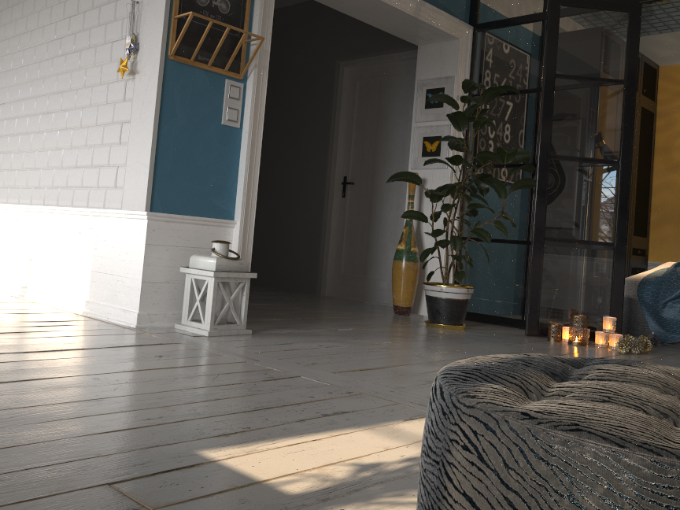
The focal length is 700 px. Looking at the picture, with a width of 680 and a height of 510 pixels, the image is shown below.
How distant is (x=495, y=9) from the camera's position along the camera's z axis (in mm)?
5430

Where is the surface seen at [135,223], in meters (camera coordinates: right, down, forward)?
(-1.07, -0.16, 3.66)

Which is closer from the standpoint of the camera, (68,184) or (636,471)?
(636,471)

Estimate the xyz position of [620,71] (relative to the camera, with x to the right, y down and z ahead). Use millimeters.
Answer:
(1906, -1247, 4652)

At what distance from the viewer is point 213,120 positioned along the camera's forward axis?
3832 mm

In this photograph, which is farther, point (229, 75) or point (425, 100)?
point (425, 100)

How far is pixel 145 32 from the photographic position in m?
3.66

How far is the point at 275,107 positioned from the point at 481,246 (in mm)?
3001

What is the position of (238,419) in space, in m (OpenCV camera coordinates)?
(-0.28, 0.46, 1.99)

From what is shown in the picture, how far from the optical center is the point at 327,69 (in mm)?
6828

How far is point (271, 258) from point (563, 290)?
3.40m

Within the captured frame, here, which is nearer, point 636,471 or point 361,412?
point 636,471

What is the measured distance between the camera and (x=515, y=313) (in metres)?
5.22

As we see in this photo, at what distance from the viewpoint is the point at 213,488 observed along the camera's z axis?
145 centimetres

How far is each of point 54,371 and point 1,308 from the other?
5.80 ft

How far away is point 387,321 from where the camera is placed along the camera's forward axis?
16.1 feet

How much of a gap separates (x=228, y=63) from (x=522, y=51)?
8.32ft

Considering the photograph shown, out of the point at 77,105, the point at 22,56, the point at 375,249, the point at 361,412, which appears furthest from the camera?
the point at 375,249

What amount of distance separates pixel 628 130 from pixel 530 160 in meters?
0.76

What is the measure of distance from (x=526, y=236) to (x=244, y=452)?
3.89 metres

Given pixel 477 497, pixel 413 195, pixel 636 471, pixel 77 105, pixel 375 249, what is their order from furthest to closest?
pixel 375 249, pixel 413 195, pixel 77 105, pixel 477 497, pixel 636 471

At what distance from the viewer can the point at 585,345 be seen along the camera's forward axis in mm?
4422

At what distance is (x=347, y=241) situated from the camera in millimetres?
6709
